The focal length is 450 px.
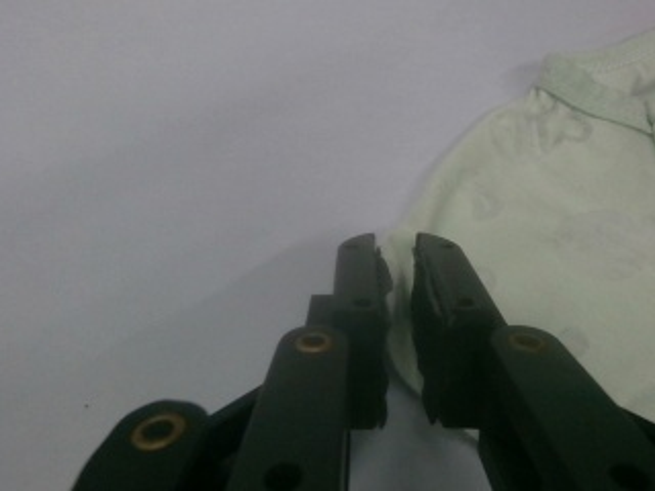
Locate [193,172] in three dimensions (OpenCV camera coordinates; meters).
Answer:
(-0.037, -0.020, 0.126)

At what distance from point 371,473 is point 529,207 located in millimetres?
72

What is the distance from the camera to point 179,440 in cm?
5.5

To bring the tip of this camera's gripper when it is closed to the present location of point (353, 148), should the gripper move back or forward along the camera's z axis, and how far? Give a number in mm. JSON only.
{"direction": "forward", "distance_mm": 20}

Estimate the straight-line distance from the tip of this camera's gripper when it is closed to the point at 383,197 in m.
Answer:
0.03

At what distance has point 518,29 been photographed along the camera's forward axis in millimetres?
164

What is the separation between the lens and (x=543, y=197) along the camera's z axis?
11.1cm

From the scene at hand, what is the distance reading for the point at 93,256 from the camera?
0.11 metres

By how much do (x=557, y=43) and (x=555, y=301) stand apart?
0.12m

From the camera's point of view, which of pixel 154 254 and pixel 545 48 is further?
pixel 545 48

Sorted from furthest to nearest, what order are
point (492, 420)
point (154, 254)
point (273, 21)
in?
point (273, 21)
point (154, 254)
point (492, 420)

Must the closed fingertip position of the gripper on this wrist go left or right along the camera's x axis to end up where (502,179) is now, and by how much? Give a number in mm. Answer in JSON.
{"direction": "right", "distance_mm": 30}

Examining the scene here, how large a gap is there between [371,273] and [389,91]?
84mm

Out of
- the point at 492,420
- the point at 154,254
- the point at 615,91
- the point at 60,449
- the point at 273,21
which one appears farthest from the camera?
the point at 273,21

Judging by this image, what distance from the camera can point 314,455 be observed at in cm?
5.0

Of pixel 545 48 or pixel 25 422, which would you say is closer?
pixel 25 422

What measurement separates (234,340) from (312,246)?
0.03 m

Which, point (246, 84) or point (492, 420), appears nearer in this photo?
point (492, 420)

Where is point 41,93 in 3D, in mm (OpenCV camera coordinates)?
(-85, -45, 136)

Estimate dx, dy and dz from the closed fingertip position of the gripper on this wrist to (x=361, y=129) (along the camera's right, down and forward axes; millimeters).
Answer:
(-6, -43, 24)

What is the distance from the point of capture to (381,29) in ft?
0.52

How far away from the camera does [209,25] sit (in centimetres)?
15.4

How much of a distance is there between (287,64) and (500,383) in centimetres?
12.3

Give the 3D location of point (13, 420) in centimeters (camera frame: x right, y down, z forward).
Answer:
(-6.5, 3.6, 9.5)

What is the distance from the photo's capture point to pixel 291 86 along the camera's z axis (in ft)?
0.47

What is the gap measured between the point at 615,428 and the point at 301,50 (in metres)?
0.14

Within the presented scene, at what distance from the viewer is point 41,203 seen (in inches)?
4.69
